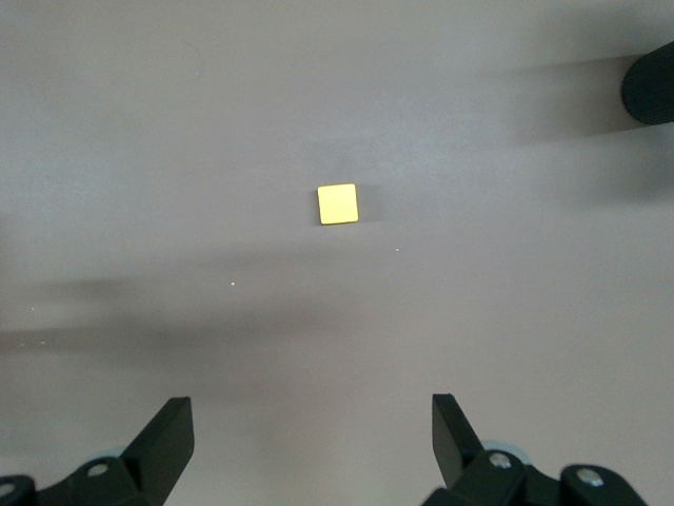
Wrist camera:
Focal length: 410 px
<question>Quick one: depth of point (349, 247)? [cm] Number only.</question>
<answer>59</answer>
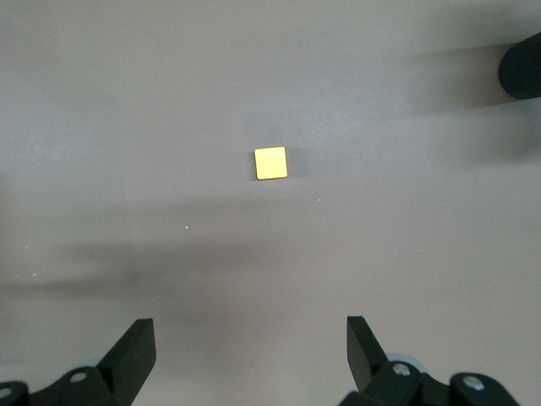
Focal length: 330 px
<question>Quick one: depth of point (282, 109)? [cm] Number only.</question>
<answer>57</answer>
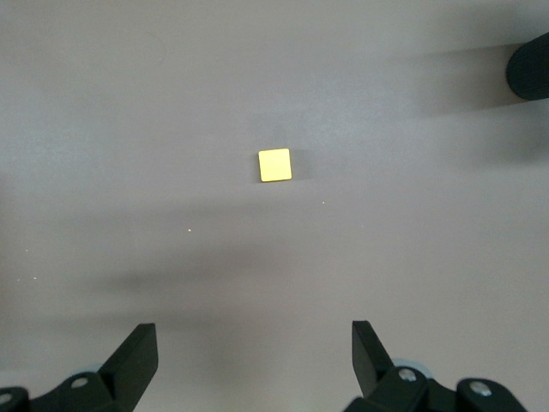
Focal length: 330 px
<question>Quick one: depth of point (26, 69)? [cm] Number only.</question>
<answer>57</answer>
